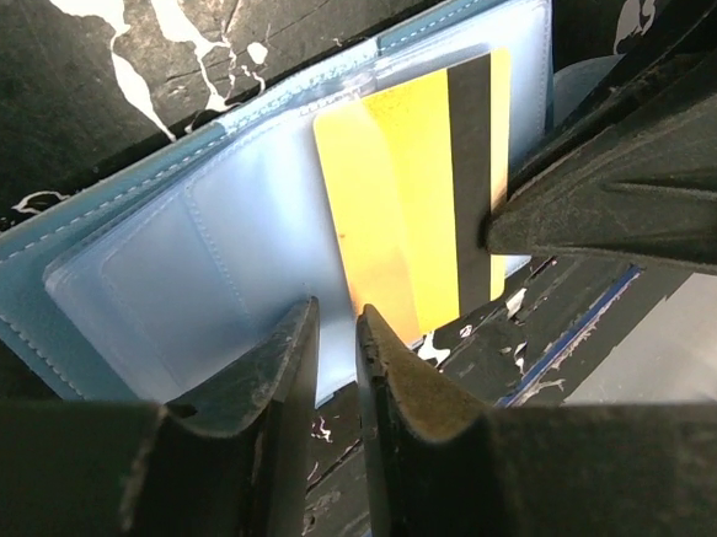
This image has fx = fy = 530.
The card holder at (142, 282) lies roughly 0.054 m from the fingertips.
